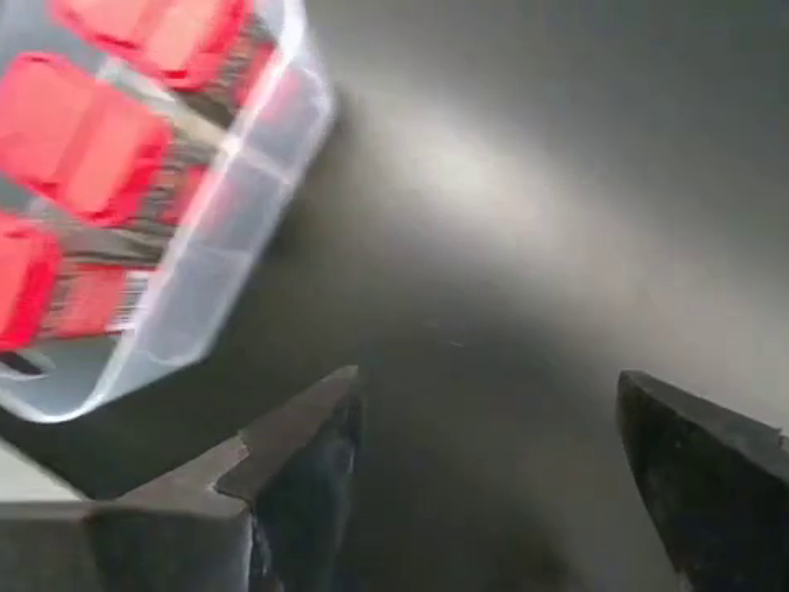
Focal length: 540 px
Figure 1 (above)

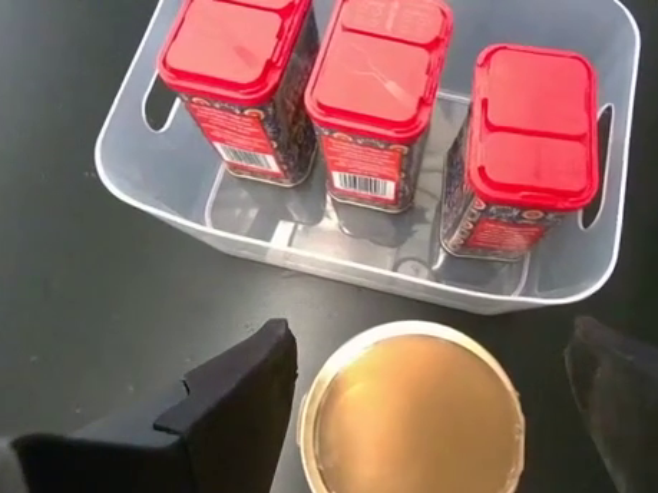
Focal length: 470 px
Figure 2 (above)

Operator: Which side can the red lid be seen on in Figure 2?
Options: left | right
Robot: right
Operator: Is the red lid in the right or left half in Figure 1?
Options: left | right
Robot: left
